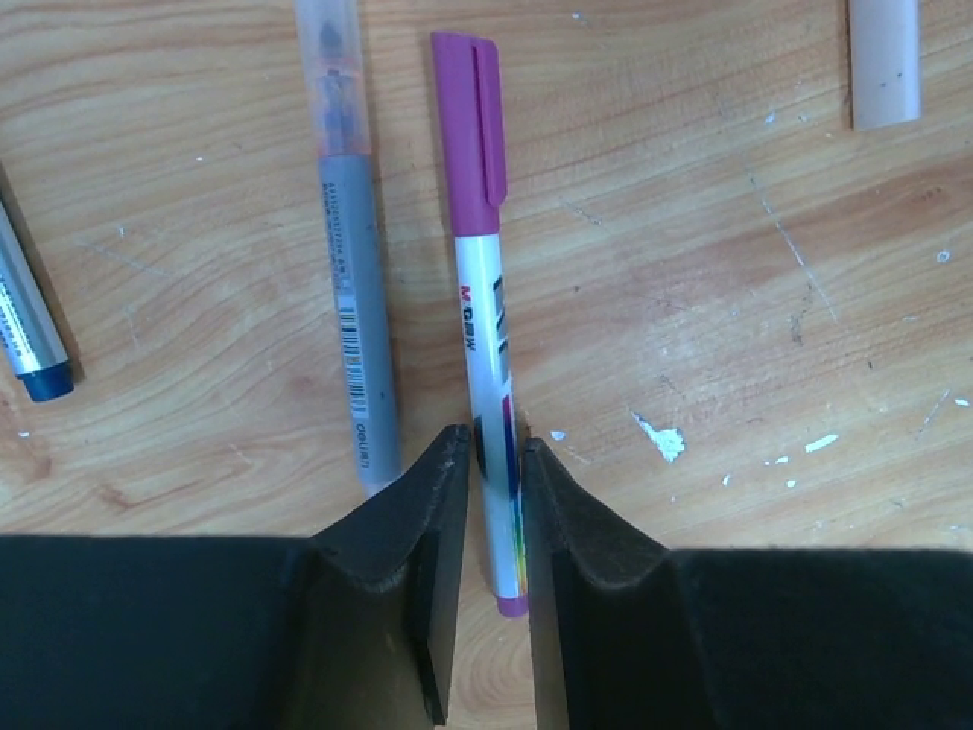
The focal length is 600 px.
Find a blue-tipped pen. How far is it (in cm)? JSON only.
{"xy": [31, 336], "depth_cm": 13.3}
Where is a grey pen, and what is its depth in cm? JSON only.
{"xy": [353, 259], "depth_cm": 12.8}
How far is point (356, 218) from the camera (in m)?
0.13
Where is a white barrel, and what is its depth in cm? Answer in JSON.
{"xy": [882, 63], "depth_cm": 12.4}
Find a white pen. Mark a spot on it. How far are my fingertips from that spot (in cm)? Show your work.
Where the fingertips would meet: at (492, 444), depth ≈ 14.9 cm
White pen: at (484, 326), depth ≈ 13.6 cm
Forward = object depth - fingertip depth = 13.6 - 14.9 = -1.3 cm
Right of the fingertips ≈ -0.2 cm
Down from the fingertips ≈ -2.9 cm
Total distance = √(forward² + right² + down²) = √((-1.3)² + (-0.2)² + (-2.9)²) = 3.2 cm
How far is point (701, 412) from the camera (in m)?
0.15
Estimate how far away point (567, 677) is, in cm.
6.3
